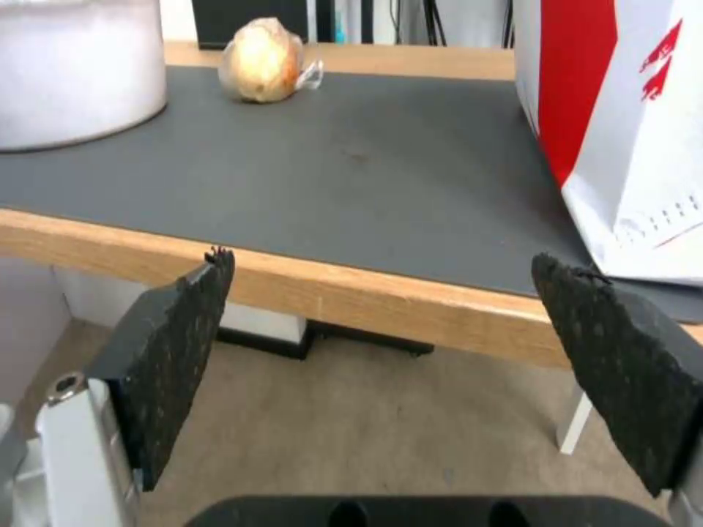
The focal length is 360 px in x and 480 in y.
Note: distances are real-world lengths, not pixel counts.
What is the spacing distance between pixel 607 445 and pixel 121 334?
1282 millimetres

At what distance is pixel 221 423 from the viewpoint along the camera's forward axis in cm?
108.7

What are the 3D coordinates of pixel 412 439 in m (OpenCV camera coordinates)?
(0.171, 0.382, 1.041)

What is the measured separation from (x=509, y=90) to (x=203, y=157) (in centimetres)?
39.8

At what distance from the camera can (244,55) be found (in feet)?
1.36

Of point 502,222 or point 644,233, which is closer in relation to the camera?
point 644,233

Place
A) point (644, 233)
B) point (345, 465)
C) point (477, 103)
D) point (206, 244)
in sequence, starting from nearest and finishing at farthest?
point (644, 233) < point (206, 244) < point (477, 103) < point (345, 465)

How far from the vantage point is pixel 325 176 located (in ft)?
1.03

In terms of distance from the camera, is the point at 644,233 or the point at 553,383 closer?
the point at 644,233

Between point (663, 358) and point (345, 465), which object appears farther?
point (345, 465)

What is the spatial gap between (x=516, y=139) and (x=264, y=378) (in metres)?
1.03

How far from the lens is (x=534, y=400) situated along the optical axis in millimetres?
1129

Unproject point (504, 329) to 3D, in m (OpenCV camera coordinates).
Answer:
(0.087, 0.028, 0.206)

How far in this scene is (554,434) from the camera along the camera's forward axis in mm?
1048

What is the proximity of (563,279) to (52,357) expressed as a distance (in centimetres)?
168.6

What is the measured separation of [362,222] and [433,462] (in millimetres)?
880

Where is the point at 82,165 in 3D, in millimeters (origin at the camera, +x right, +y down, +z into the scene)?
(-261, -72, 340)

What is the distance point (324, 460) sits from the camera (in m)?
1.00

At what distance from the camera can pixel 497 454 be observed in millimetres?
1009

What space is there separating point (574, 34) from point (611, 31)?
27 millimetres

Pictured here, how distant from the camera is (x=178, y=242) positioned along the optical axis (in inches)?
10.02

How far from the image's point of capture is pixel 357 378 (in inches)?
47.00

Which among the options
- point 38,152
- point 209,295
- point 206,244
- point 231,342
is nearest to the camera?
point 209,295
